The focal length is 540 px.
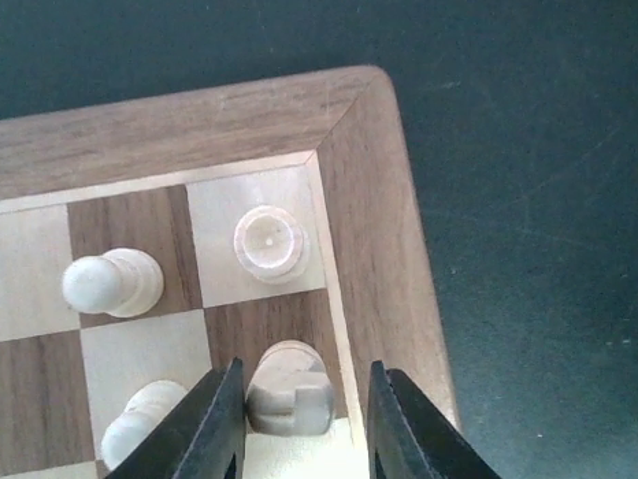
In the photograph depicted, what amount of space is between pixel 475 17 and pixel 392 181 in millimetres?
68

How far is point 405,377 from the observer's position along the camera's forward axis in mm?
87

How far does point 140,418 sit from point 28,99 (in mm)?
107

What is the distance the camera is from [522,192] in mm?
157

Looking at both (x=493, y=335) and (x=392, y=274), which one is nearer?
(x=392, y=274)

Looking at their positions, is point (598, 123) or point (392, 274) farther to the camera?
point (598, 123)

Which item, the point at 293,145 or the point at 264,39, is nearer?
the point at 293,145

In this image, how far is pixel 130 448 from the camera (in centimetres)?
10.0

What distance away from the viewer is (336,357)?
128 millimetres

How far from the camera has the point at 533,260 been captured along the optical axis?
0.510 ft

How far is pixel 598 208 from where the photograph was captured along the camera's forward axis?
157 mm

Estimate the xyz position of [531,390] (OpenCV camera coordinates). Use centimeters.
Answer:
(5.9, 4.2, 15.3)

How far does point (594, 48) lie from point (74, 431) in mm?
178

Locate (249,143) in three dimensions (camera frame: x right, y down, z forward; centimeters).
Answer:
(-1.7, -2.4, 13.1)

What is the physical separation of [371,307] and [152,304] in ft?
0.169

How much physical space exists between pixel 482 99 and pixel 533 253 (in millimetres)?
48

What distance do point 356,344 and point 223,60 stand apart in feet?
0.301

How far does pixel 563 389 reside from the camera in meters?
0.153

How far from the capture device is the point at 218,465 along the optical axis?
2.90 inches

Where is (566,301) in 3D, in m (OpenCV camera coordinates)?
(0.070, 0.018, 0.155)

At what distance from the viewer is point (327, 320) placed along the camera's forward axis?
129 mm
